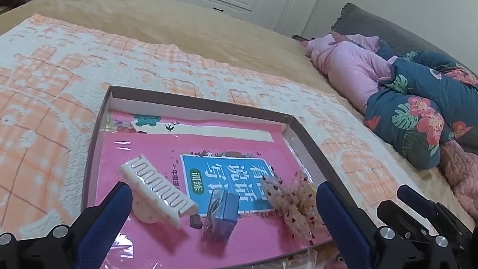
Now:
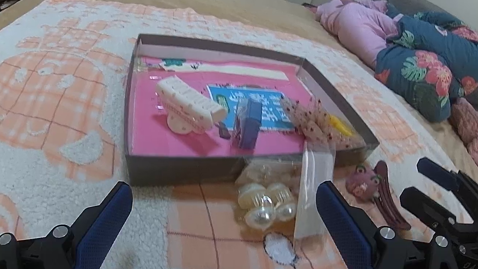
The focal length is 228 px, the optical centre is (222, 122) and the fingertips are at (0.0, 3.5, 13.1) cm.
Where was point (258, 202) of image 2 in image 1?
out of view
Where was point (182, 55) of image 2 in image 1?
[157, 111]
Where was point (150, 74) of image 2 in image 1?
[118, 138]
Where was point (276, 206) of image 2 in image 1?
out of view
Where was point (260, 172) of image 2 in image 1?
out of view
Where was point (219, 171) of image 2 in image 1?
out of view
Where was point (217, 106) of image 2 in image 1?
[187, 201]
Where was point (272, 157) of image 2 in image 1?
[244, 266]
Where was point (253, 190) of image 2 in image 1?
out of view
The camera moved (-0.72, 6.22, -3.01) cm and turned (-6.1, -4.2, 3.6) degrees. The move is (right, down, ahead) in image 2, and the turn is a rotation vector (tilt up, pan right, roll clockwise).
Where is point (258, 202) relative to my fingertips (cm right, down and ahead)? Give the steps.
Match in image 1: out of view, so can't triangulate
Depth ≈ 15.5 cm
Right of the camera ≈ 2.6 cm
Down from the camera ≈ 5.8 cm
Offset = (right, down, depth) - fingertips = (2.6, 5.8, 15.5) - (0.0, 3.5, 13.1) = (2.6, 2.3, 2.4) cm
Between the fingers? no
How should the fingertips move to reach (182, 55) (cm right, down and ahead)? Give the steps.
Match in image 1: (157, 111)
Lens distortion: too large to triangulate
Depth ≈ 34.0 cm
Right of the camera ≈ -6.4 cm
Down from the camera ≈ -10.5 cm
Offset = (right, down, depth) - fingertips = (-6.4, -10.5, 34.0) - (0.0, 3.5, 13.1) = (-6.4, -14.0, 20.9) cm
Between the fingers? no
